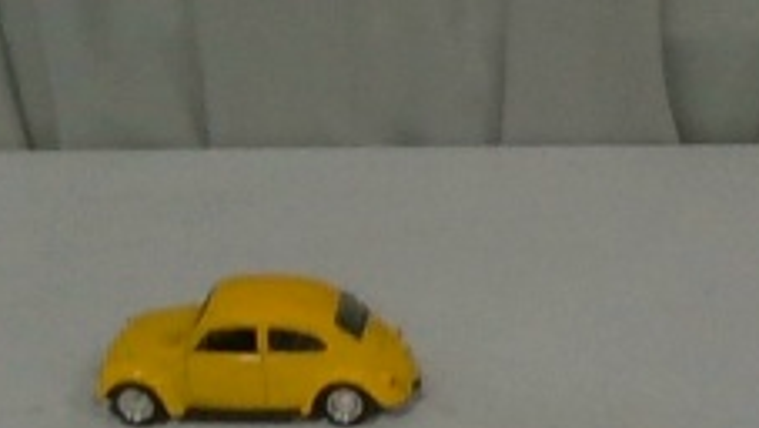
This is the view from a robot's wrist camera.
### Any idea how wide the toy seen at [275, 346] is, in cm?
4.9

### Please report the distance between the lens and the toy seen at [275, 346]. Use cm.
46.4

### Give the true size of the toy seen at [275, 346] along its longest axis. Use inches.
4.2

